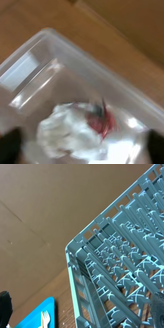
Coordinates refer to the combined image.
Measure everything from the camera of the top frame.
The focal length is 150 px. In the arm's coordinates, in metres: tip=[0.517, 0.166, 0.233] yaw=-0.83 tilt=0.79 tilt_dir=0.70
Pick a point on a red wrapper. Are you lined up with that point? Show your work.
Red wrapper: pixel (100, 123)
Where the gripper would land if lowered vertically: (80, 133)
Offset right in the picture ≈ 0.044 m
Offset up in the picture ≈ 0.022 m
Picture right, in the arm's axes = (cos(yaw), sin(yaw)) = (cos(-0.83), sin(-0.83)) = (0.675, -0.738)
Picture up, in the arm's axes = (-sin(yaw), cos(yaw)) = (0.738, 0.675)
Move = offset right × picture right + offset up × picture up = 0.044 × (0.675, -0.738) + 0.022 × (0.738, 0.675) = (0.046, -0.018) m
Goal = tip + move = (0.517, 0.166) + (0.046, -0.018) = (0.563, 0.148) m
Distance to move = √(0.046² + (-0.018)²) = 0.049 m
Lined up (within 0.02 m)? 0.049 ≥ 0.02, so no
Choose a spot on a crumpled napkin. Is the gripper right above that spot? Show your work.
Crumpled napkin: pixel (64, 132)
Where the gripper would land if lowered vertically: (80, 133)
Offset right in the picture ≈ -0.033 m
Offset up in the picture ≈ 0.001 m
Picture right, in the arm's axes = (cos(yaw), sin(yaw)) = (cos(-0.83), sin(-0.83)) = (0.675, -0.738)
Picture up, in the arm's axes = (-sin(yaw), cos(yaw)) = (0.738, 0.675)
Move = offset right × picture right + offset up × picture up = -0.033 × (0.675, -0.738) + 0.001 × (0.738, 0.675) = (-0.022, 0.025) m
Goal = tip + move = (0.517, 0.166) + (-0.022, 0.025) = (0.495, 0.191) m
Distance to move = √((-0.022)² + 0.025²) = 0.033 m
Lined up (within 0.02 m)? 0.033 ≥ 0.02, so no
